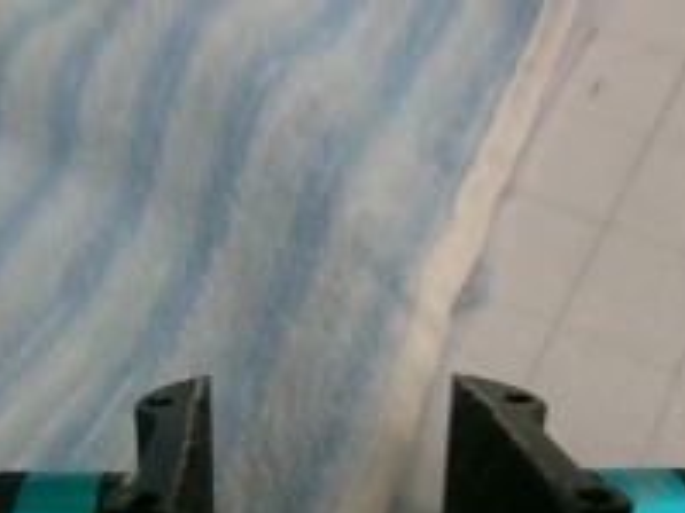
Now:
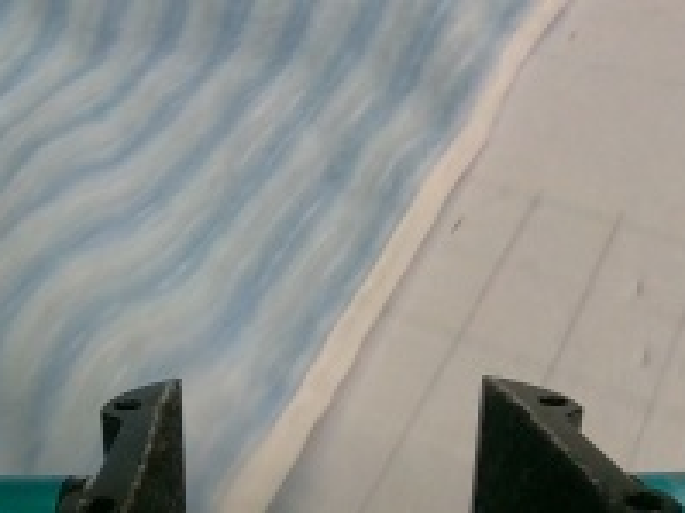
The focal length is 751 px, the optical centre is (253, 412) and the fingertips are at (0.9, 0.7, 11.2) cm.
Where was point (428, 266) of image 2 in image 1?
[561, 136]
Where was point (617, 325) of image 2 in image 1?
out of view
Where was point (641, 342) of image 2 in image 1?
out of view
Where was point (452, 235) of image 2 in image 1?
[590, 101]
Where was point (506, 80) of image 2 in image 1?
out of view
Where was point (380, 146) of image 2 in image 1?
out of view
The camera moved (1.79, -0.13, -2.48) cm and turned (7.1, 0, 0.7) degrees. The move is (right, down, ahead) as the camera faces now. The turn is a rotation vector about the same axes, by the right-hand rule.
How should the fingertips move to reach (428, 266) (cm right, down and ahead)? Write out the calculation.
Same point in image 1: (561, 136)
Lens distortion: small
Without the rotation = (561, 136) rotated by (-7.1, 0, -0.7) degrees = (547, 234)
Shift in x = 547 − 428 = 119 px
Pixels from centre = 547 − 253 = 294 px
Depth = (focal length × move right − pixels from centre × move ahead) ÷ shift = (751 × 1.79 − 294 × (-2.48)) ÷ 119 = (1344.29 − (-729.12)) ÷ 119 = 2073.41 ÷ 119 = 17.4 cm
Right of the camera = (x − centre x) × depth ÷ focal length = (428 − 253) × 17.4 ÷ 751 = 4.1 cm
Down from the camera = (y − centre y) × depth ÷ focal length = (266 − 412) × 17.4 ÷ 751 = -3.4 cm
From the fingertips = (right, down, depth) − fingertips = (4.1, -3.4, 17.4) − (0.9, 0.7, 11.2) = (3.2, -4.1, 6.2) cm
Would closing now pinch that exact spot? no
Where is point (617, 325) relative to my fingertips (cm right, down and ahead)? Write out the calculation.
Same point in image 1: out of view, so can't triangulate
Depth ≈ 15.5 cm
Right of the camera = (x − centre x) × depth ÷ focal length = (617 − 253) × 15.5 ÷ 751 = 7.5 cm
Down from the camera = (y − centre y) × depth ÷ focal length = (325 − 412) × 15.5 ÷ 751 = -1.8 cm
From the fingertips = (right, down, depth) − fingertips = (7.5, -1.8, 15.5) − (0.9, 0.7, 11.2) = (6.6, -2.5, 4.3) cm
Would closing now pinch that exact spot? no
